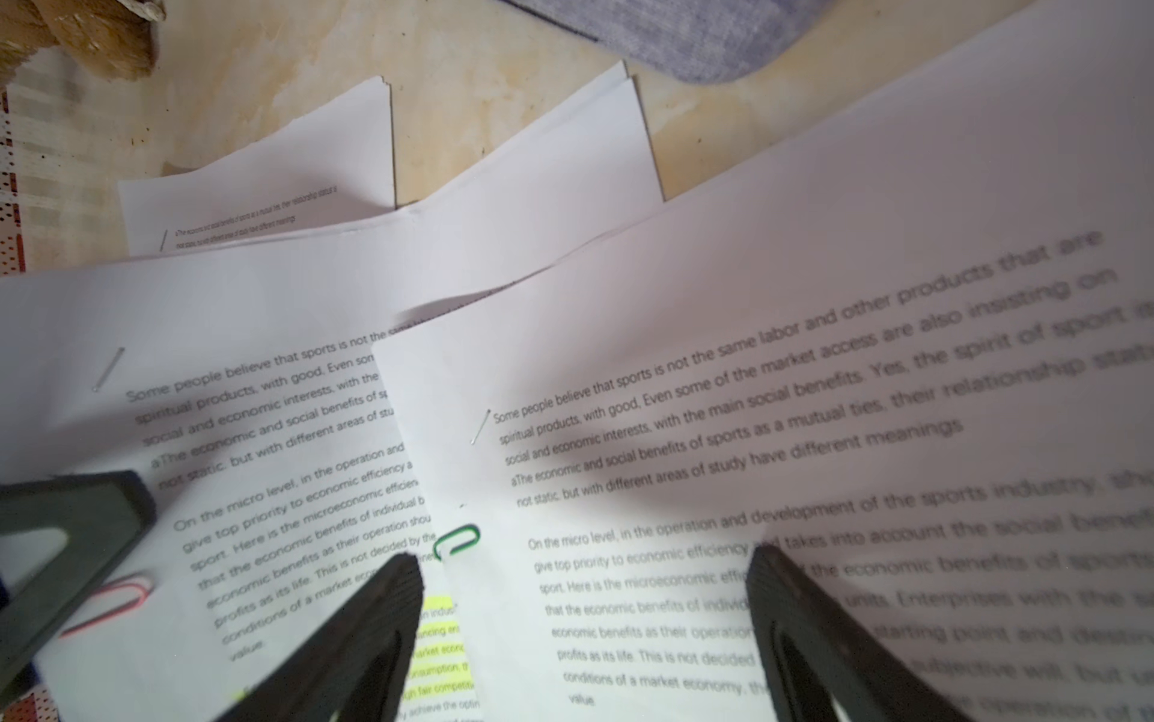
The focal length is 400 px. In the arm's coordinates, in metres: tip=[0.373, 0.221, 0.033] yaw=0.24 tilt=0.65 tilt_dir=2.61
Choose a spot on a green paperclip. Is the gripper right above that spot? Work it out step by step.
Green paperclip: at (470, 527)
Spot straight below the gripper: (622, 543)
Offset right in the image ~ -0.058 m
Offset up in the image ~ -0.007 m, ignoring height (the point only appears above the landing spot because of the viewpoint)
Image right, in the arm's axes = (cos(yaw), sin(yaw)) = (cos(0.24), sin(0.24)) = (0.971, 0.238)
Image up, in the arm's axes = (-sin(yaw), cos(yaw)) = (-0.238, 0.971)
Move = offset right * image right + offset up * image up = -0.058 * (0.971, 0.238) + (-0.007) * (-0.238, 0.971) = (-0.055, -0.021) m
Target = tip + move = (0.373, 0.221) + (-0.055, -0.021) = (0.318, 0.200) m
Length of the move = sqrt((-0.055)**2 + (-0.021)**2) = 0.059 m
Lined up (within 0.02 m)? 0.059 >= 0.02, so no
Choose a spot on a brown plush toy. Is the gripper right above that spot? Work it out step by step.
Brown plush toy: at (102, 31)
Spot straight below the gripper: (622, 543)
Offset right in the image ~ -0.297 m
Offset up in the image ~ 0.211 m
Image right, in the arm's axes = (cos(yaw), sin(yaw)) = (cos(0.24), sin(0.24)) = (0.971, 0.238)
Image up, in the arm's axes = (-sin(yaw), cos(yaw)) = (-0.238, 0.971)
Move = offset right * image right + offset up * image up = -0.297 * (0.971, 0.238) + 0.211 * (-0.238, 0.971) = (-0.339, 0.134) m
Target = tip + move = (0.373, 0.221) + (-0.339, 0.134) = (0.034, 0.355) m
Length of the move = sqrt((-0.339)**2 + 0.134**2) = 0.365 m
Lined up (within 0.02 m)? 0.365 >= 0.02, so no
